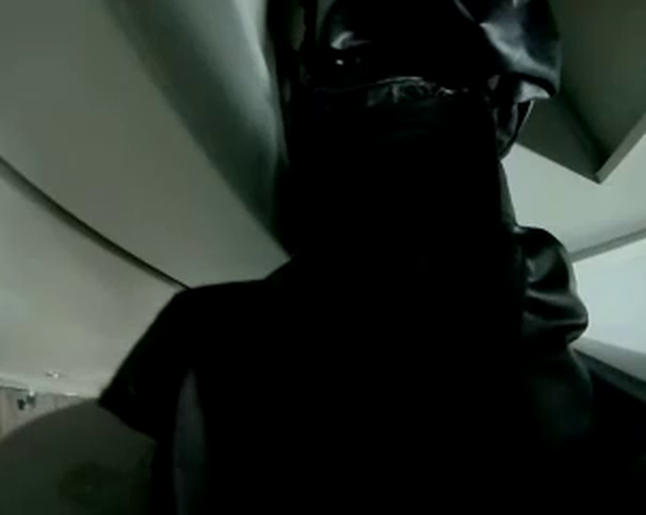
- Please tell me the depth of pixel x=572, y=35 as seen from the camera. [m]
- Somewhere near 0.153m.
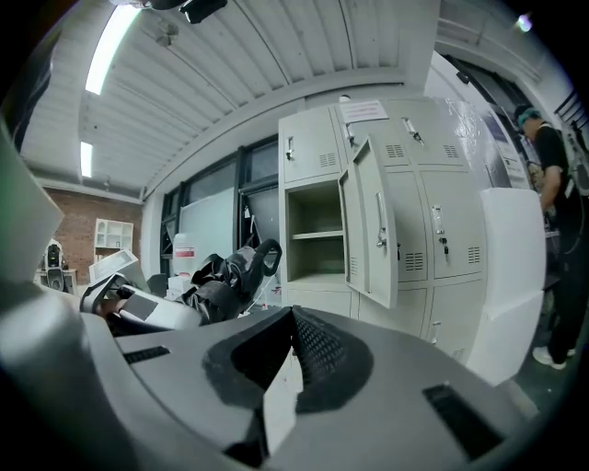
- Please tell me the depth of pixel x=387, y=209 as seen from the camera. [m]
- Somewhere near 0.266m.
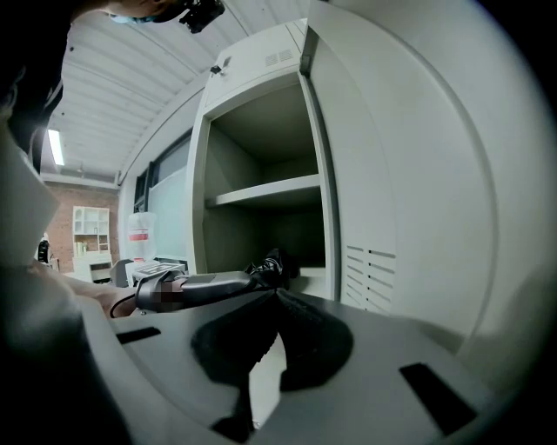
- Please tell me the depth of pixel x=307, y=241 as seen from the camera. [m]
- Somewhere near 0.550m.
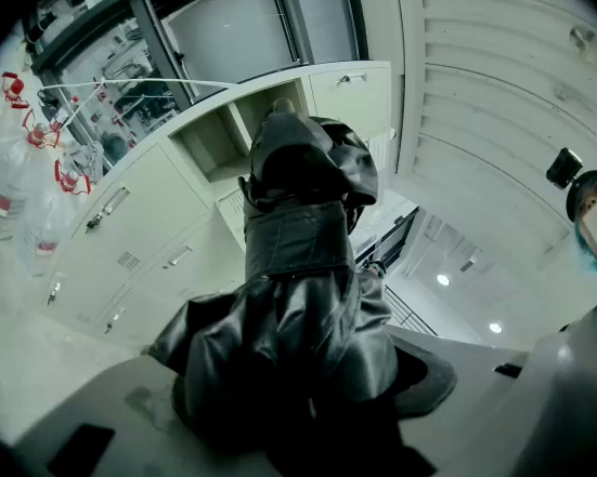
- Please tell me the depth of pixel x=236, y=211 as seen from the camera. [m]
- Somewhere near 0.505m.
